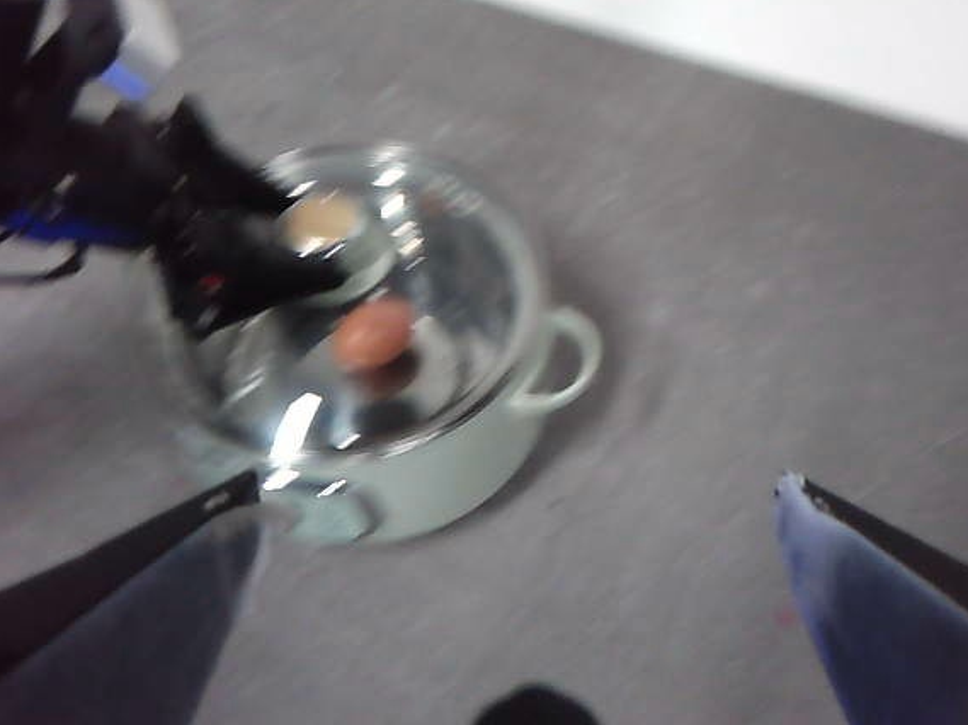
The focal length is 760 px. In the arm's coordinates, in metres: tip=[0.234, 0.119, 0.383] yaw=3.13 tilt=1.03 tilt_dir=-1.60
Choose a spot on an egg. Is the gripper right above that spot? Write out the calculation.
Egg: pixel (371, 336)
Spot straight below the gripper: below the image
Gap right in the image ≈ -0.082 m
Gap up in the image ≈ 0.225 m
Image right, in the arm's axes = (cos(yaw), sin(yaw)) = (cos(3.13), sin(3.13)) = (-1.000, 0.012)
Image up, in the arm's axes = (-sin(yaw), cos(yaw)) = (-0.012, -1.000)
Move = gap right × image right + gap up × image up = -0.082 × (-1.000, 0.012) + 0.225 × (-0.012, -1.000) = (0.079, -0.226) m
Goal = tip + move = (0.234, 0.119) + (0.079, -0.226) = (0.313, -0.107) m
Distance to move = √(0.079² + (-0.226)²) = 0.239 m
Lined up (within 0.02 m)? 0.239 ≥ 0.02, so no
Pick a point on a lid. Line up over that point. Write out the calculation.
Lid: pixel (439, 247)
Spot straight below the gripper: below the image
Gap right in the image ≈ -0.050 m
Gap up in the image ≈ 0.323 m
Image right, in the arm's axes = (cos(yaw), sin(yaw)) = (cos(3.13), sin(3.13)) = (-1.000, 0.012)
Image up, in the arm's axes = (-sin(yaw), cos(yaw)) = (-0.012, -1.000)
Move = gap right × image right + gap up × image up = -0.050 × (-1.000, 0.012) + 0.323 × (-0.012, -1.000) = (0.046, -0.324) m
Goal = tip + move = (0.234, 0.119) + (0.046, -0.324) = (0.280, -0.205) m
Distance to move = √(0.046² + (-0.324)²) = 0.327 m
Lined up before the move (within 0.02 m)? 0.327 ≥ 0.02, so no
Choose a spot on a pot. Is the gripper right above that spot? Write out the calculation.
Pot: pixel (383, 455)
Spot straight below the gripper: below the image
Gap right in the image ≈ -0.063 m
Gap up in the image ≈ 0.135 m
Image right, in the arm's axes = (cos(yaw), sin(yaw)) = (cos(3.13), sin(3.13)) = (-1.000, 0.012)
Image up, in the arm's axes = (-sin(yaw), cos(yaw)) = (-0.012, -1.000)
Move = gap right × image right + gap up × image up = -0.063 × (-1.000, 0.012) + 0.135 × (-0.012, -1.000) = (0.061, -0.136) m
Goal = tip + move = (0.234, 0.119) + (0.061, -0.136) = (0.295, -0.017) m
Distance to move = √(0.061² + (-0.136)²) = 0.149 m
Lined up (within 0.02 m)? 0.149 ≥ 0.02, so no
